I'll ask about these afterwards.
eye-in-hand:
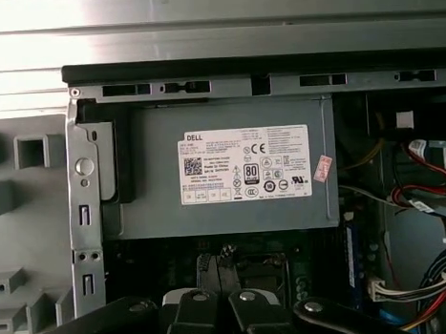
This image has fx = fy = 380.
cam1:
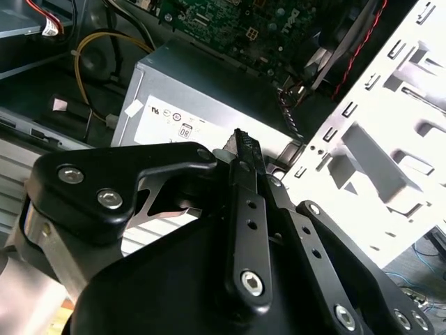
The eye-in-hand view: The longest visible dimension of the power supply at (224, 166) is 13.7 centimetres.
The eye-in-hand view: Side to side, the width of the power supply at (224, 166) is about 7.9 centimetres.
